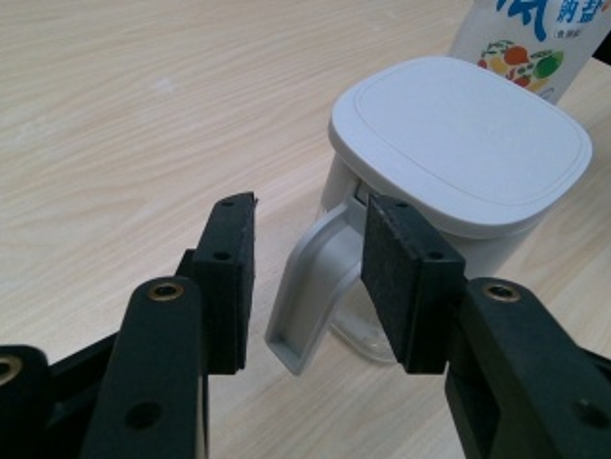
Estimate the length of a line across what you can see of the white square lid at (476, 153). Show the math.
Physical span: about 7.3 cm
Edge pixels: (360, 83), (553, 201)
Span in pixels = sqrt((553 - 360)^2 + (201 - 83)^2) = 226 px
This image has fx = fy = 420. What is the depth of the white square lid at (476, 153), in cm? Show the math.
Distance = focal length * physical span / span in pixels = 420 * 7.3 / 226 = 13.6 cm
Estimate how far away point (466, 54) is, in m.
0.29
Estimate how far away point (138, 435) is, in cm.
4.8
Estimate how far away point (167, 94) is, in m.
0.32
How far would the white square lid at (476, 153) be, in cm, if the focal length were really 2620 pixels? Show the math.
Distance = focal length * physical span / span in pixels = 2620 * 7.3 / 226 = 84.6 cm
